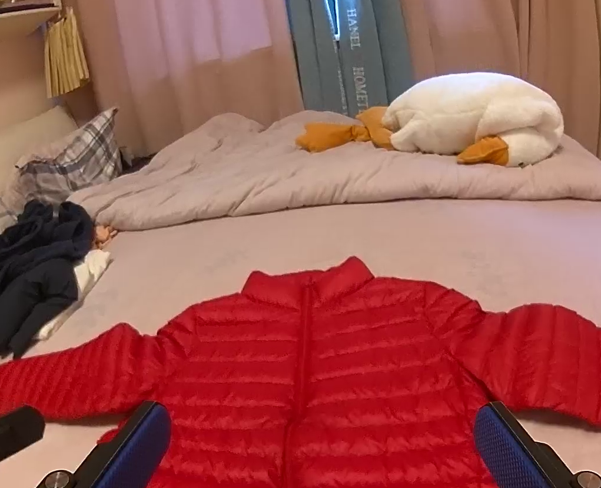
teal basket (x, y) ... Not in frame
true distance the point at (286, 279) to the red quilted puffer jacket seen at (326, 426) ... 26.2 centimetres
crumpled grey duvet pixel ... (326, 179)
